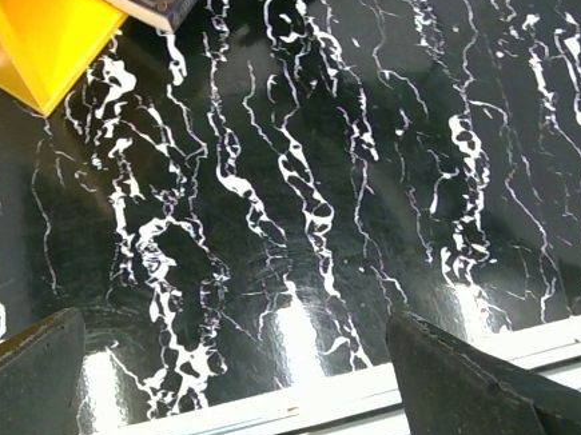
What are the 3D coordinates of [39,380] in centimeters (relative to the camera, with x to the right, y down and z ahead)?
(-5.3, 3.5, 10.4)

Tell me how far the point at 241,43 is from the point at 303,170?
13.2cm

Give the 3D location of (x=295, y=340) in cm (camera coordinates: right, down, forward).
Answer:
(0.4, 10.2, 42.4)

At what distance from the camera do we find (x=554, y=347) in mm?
464

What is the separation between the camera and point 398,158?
482mm

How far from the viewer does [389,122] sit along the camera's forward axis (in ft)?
1.604

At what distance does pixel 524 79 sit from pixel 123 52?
37.8 centimetres

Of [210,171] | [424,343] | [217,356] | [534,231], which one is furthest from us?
[534,231]

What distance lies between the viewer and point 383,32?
1.679 feet

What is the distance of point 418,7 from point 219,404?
0.413 metres

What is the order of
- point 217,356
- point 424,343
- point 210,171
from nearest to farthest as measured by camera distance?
point 424,343 < point 217,356 < point 210,171

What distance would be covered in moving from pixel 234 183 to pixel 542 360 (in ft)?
1.010

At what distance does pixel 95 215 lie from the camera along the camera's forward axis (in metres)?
0.419

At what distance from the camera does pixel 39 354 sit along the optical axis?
105 millimetres

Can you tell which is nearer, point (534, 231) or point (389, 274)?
point (389, 274)

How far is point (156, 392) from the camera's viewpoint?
15.50 inches

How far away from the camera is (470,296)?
461 millimetres

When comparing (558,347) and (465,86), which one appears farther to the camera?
(465,86)

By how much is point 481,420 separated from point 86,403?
0.363 meters

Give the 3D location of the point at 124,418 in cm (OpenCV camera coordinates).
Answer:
(-12.8, 15.6, 38.5)

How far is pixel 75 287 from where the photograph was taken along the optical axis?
40.2cm

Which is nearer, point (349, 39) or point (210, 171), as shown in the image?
point (210, 171)

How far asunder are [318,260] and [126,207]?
16.7 centimetres
